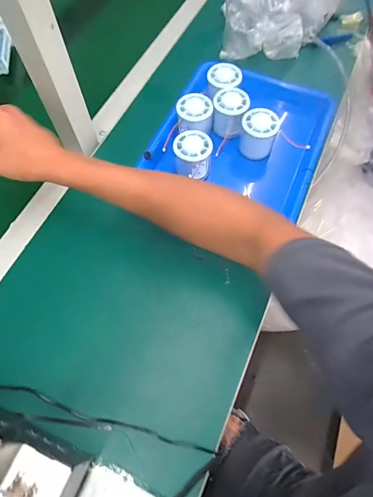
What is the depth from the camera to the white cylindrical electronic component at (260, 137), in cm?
53.9
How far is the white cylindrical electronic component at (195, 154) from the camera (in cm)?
51.7
